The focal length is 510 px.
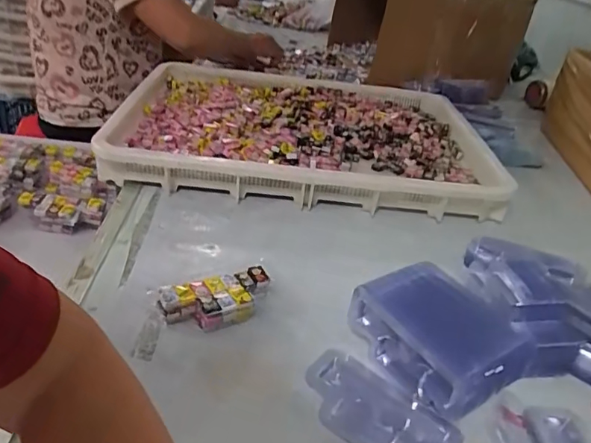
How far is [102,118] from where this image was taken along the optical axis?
111.6cm

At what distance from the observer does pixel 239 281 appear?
548 mm

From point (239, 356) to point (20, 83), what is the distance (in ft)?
4.54

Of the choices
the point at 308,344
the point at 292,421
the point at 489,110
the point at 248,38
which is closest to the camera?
the point at 292,421

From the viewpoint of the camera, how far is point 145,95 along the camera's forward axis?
969 millimetres

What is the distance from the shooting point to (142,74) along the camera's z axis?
114.4 cm

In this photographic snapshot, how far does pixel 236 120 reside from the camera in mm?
899

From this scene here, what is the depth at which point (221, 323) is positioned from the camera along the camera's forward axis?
0.51 meters

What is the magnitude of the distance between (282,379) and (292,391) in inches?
0.66

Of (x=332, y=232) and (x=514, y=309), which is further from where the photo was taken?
(x=332, y=232)

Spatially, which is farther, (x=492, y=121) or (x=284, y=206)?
(x=492, y=121)

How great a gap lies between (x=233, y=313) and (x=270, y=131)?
50.0 cm

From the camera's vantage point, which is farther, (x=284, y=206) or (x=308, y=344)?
(x=284, y=206)

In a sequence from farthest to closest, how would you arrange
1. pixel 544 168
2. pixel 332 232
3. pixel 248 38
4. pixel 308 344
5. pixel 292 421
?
pixel 248 38, pixel 544 168, pixel 332 232, pixel 308 344, pixel 292 421

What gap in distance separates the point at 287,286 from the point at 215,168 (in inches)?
8.39

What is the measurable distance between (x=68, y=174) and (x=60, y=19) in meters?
0.39

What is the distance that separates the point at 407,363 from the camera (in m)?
0.47

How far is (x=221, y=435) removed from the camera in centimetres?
41.5

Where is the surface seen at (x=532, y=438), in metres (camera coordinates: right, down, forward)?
(0.214, 0.196, 0.455)

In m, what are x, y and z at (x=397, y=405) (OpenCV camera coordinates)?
(0.092, 0.167, 0.458)

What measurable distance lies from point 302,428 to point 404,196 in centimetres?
40.1

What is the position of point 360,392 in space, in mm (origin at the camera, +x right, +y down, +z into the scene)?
(59, 156, 459)

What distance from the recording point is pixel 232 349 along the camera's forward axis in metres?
0.50
